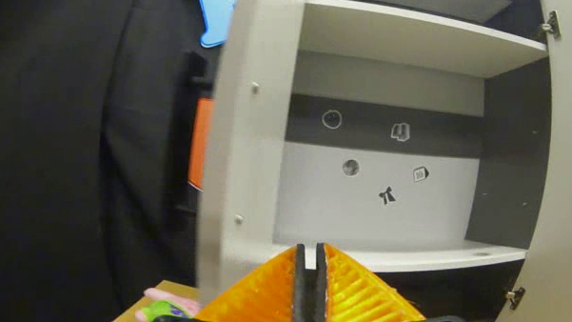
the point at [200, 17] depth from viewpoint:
0.797 m.
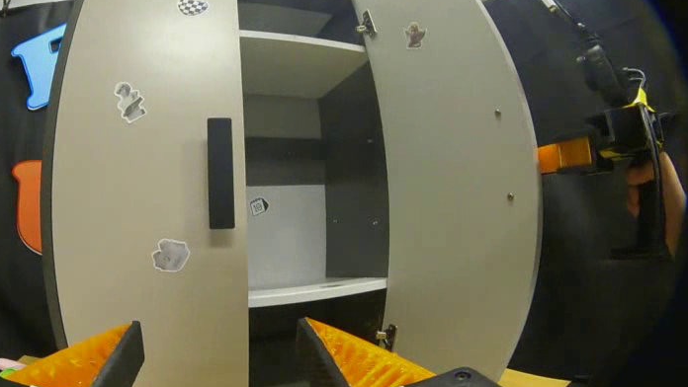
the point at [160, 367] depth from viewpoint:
0.290 m.
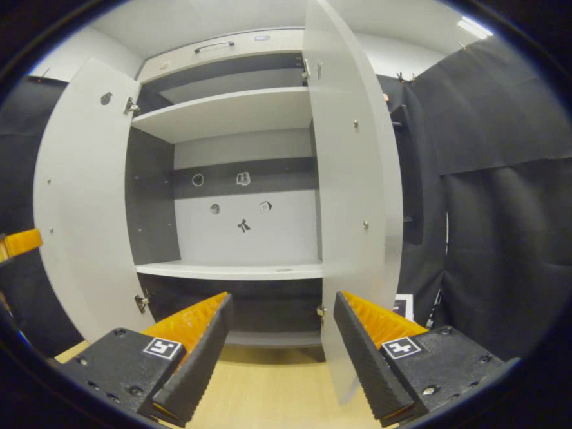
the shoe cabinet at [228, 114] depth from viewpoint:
0.472 m.
